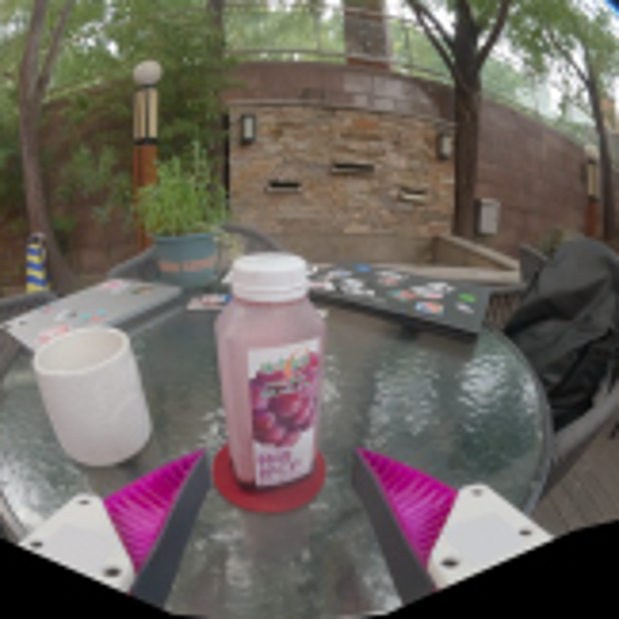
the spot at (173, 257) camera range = 650 millimeters
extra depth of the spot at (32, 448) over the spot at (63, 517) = 141 millimeters
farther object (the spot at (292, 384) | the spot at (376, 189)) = the spot at (376, 189)
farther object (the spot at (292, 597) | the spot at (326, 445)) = the spot at (326, 445)
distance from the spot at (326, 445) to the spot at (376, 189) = 3428 millimeters
